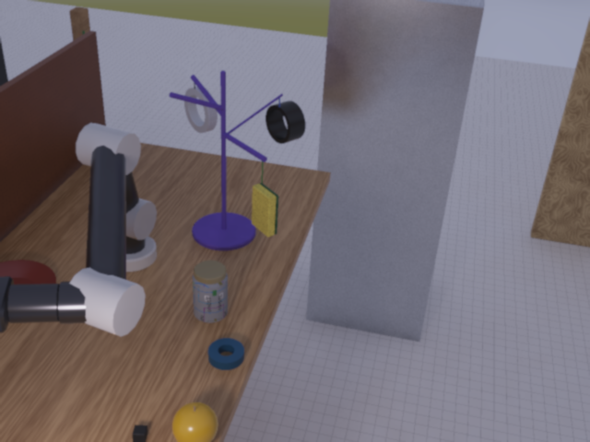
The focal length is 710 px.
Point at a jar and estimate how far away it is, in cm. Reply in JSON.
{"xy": [210, 291], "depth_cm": 142.4}
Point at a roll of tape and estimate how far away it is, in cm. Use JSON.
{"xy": [194, 113], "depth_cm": 171.9}
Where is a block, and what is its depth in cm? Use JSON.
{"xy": [139, 433], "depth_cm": 120.0}
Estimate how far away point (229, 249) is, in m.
1.69
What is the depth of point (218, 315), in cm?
146.6
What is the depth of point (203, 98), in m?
1.64
